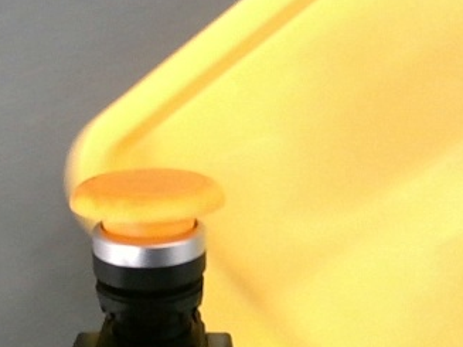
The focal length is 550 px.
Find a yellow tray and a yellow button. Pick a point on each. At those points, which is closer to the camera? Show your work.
Yellow tray: at (408, 98), depth ≈ 27.3 cm
Yellow button: at (153, 201), depth ≈ 12.9 cm
Compare the depths: 12.9 < 27.3
Answer: yellow button
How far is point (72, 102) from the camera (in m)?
0.27
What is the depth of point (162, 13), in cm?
25.7
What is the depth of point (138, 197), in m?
0.13
